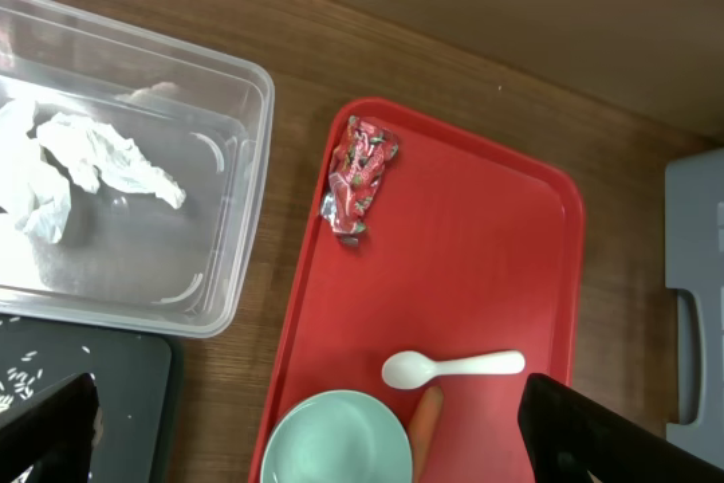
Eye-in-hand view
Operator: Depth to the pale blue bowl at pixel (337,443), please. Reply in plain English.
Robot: Roughly 14.0 in from the viewpoint.
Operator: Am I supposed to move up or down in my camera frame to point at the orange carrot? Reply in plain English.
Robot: Go down.
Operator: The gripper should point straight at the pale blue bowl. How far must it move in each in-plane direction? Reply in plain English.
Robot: Roughly 0.8 in right and 9.1 in down.
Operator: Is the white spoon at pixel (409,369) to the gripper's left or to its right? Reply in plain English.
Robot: Looks like right.
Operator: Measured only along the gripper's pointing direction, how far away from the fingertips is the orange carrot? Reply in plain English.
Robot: About 7.8 in.
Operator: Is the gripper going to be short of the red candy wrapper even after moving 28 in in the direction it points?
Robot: nope
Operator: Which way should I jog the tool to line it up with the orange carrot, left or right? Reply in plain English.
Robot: Right, no doubt.
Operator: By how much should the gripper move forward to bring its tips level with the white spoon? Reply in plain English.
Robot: 8.9 in.
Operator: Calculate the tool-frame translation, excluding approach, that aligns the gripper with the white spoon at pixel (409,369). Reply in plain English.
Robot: Move 3.4 in right and 7.8 in down.
